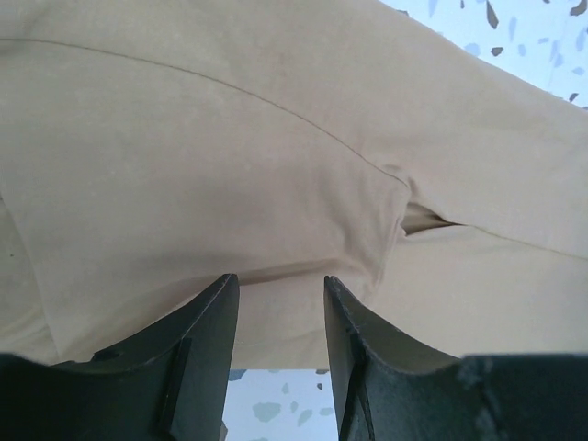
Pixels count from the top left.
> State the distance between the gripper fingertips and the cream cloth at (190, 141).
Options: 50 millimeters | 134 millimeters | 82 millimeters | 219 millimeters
82 millimeters
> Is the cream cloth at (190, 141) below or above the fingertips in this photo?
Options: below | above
above
